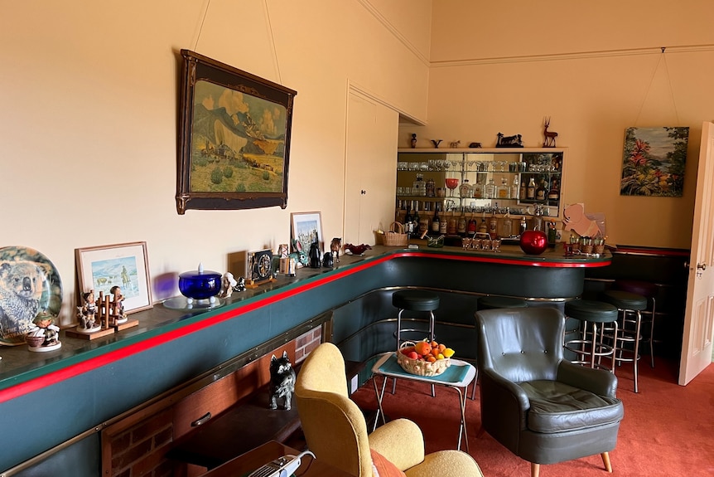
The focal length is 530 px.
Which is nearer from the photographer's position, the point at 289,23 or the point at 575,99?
the point at 289,23

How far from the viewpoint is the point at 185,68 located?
257cm

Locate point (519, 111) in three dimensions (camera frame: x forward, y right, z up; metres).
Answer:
(6.48, 1.98, 1.54)

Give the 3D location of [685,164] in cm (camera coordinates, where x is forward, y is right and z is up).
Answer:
(580, 358, 80)

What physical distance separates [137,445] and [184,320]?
0.54m

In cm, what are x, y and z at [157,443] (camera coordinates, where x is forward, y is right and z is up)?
(234, -88, -90)

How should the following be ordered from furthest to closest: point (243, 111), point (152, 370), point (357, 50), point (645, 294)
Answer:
point (645, 294)
point (357, 50)
point (243, 111)
point (152, 370)

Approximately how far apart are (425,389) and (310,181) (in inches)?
82.0

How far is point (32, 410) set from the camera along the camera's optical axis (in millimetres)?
1759

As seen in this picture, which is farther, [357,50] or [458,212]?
[458,212]

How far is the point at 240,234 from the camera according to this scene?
321cm

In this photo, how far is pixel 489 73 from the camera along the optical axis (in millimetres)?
6574

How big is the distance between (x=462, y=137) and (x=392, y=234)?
6.66 ft

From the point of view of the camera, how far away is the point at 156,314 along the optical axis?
7.77 feet

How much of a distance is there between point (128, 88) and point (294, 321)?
1.76 metres

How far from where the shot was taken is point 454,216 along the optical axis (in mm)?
6711

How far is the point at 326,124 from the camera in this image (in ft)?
13.8

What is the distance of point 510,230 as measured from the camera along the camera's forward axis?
652cm

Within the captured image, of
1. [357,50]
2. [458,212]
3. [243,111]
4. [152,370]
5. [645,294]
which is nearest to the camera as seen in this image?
[152,370]

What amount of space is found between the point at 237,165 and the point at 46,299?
4.38 feet

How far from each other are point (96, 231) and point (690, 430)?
13.9 ft

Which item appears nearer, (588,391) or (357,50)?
(588,391)

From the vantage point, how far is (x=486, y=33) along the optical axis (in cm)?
657
